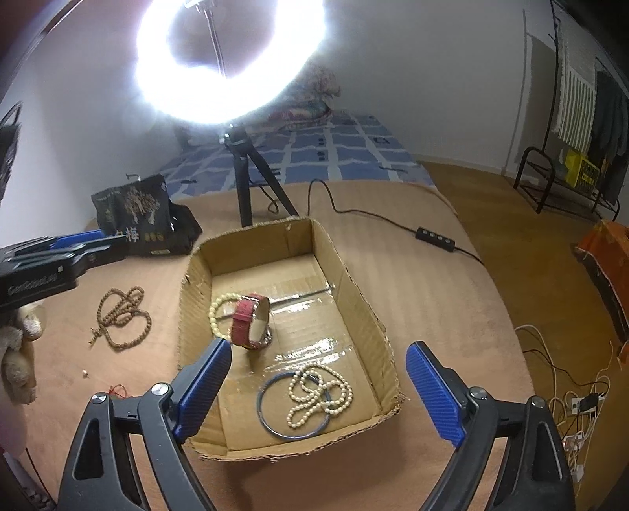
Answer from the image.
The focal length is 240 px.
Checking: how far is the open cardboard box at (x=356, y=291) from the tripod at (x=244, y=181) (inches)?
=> Looks like 8.7in.
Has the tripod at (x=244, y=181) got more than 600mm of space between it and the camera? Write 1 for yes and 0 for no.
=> 0
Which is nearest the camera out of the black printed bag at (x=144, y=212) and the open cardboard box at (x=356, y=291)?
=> The open cardboard box is closer.
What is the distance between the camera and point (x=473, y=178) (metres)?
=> 1.331m from the camera.
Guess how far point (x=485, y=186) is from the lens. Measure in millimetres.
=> Estimated at 1260mm.
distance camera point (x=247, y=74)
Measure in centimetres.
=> Its depth is about 20.3cm.
